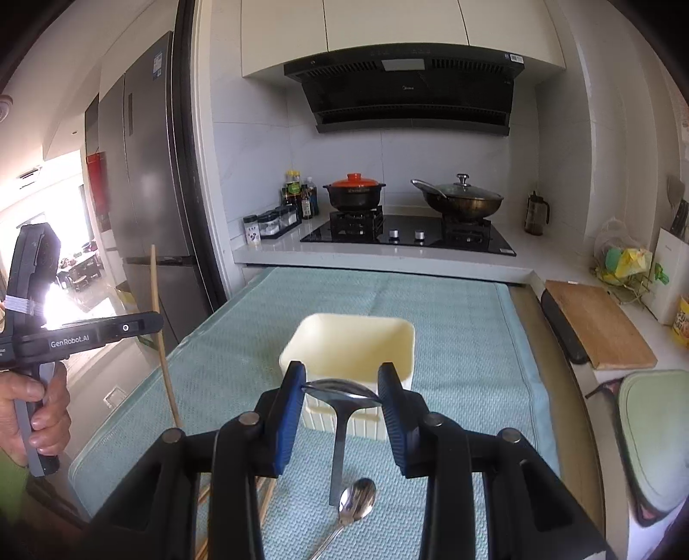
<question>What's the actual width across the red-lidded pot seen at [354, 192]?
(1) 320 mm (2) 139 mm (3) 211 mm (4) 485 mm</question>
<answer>(3) 211 mm</answer>
